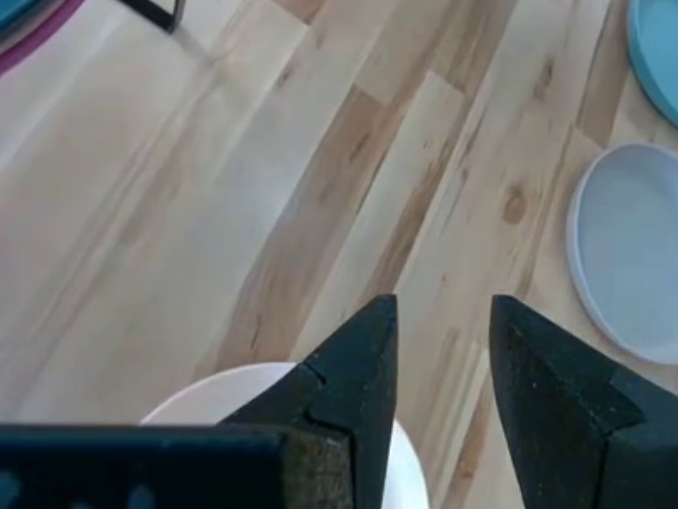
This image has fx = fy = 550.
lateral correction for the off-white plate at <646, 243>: Right.
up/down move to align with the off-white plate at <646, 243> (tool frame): Down: 4.8 in.
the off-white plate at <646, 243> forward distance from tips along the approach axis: 13.6 in.
